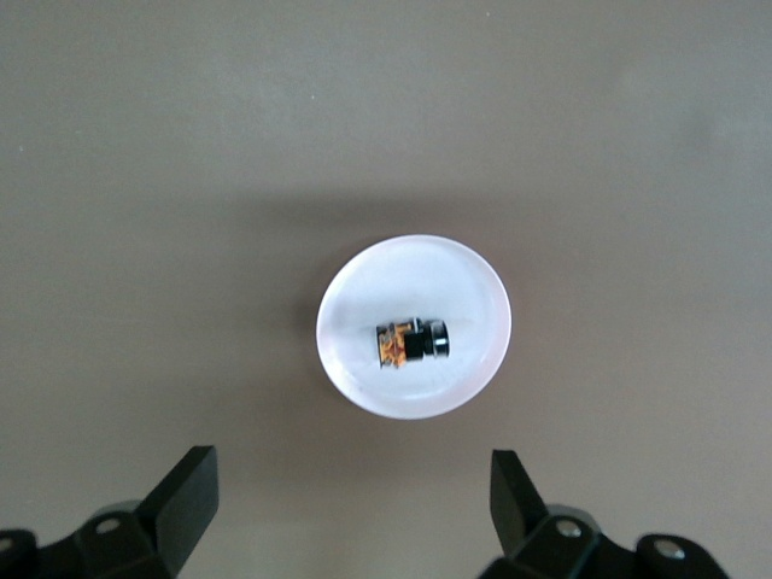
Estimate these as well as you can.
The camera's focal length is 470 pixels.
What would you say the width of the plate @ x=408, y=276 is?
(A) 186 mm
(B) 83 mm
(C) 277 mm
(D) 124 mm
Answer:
A
